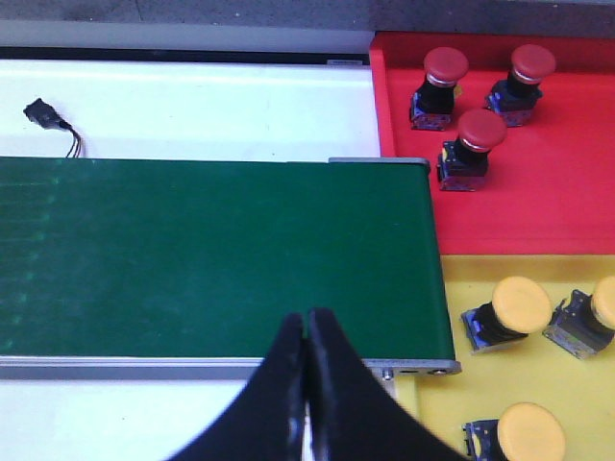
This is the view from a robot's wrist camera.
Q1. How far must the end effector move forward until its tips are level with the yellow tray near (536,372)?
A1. Roughly 20.0 cm ahead of the tips.

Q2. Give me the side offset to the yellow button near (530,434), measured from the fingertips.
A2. Something like 12.4 cm to the right.

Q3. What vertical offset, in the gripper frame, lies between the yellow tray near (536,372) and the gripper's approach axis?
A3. Shift 16.3 cm down to line up.

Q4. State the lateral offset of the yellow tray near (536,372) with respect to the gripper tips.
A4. 17.0 cm to the right to line up with the yellow tray near (536,372).

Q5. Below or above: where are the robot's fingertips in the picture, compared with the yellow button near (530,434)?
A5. The robot's fingertips appear above the yellow button near (530,434) in the picture.

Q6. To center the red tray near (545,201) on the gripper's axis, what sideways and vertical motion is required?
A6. The in-plane displacement from the gripper axis to the red tray near (545,201) amounts to 21.2 cm to the right and 6.5 cm down.

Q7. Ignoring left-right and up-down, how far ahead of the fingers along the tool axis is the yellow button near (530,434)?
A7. The yellow button near (530,434) is 11.3 cm ahead.

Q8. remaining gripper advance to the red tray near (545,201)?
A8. 31.3 cm.

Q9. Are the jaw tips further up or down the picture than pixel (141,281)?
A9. The jaw tips are further down in the picture.

